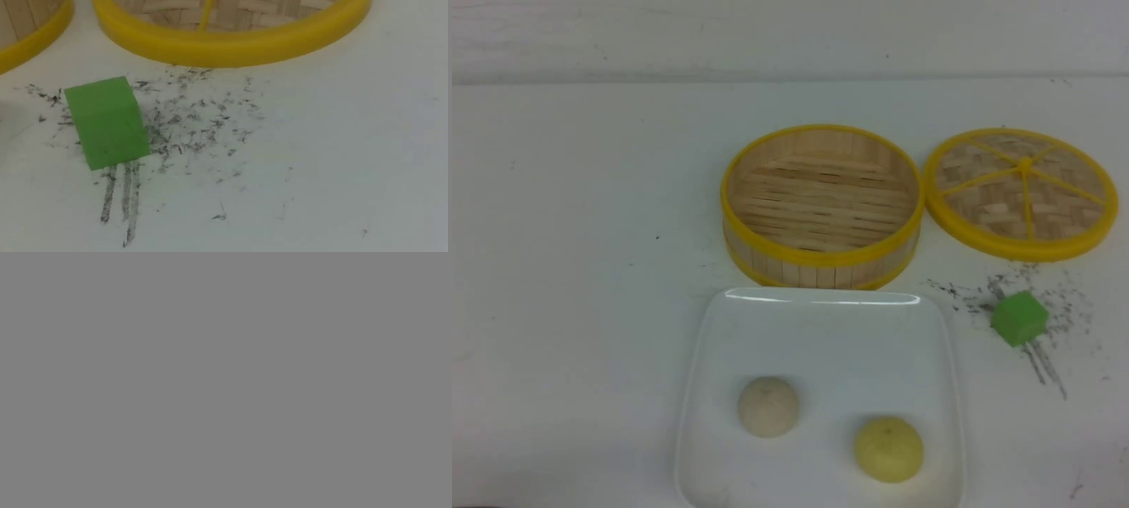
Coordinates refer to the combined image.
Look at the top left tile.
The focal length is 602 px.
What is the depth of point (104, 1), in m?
0.459
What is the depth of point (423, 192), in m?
0.314
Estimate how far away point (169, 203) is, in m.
0.317
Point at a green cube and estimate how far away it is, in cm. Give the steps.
Position in the image: (106, 121)
Edge pixels: (95, 82), (122, 163)
Size in the image = sqrt((122 - 95)^2 + (163 - 82)^2) = 85 px
Physical size: about 4.7 cm
Depth = focal length * physical size / size in the image = 602 * 4.7 / 85 = 33.3 cm
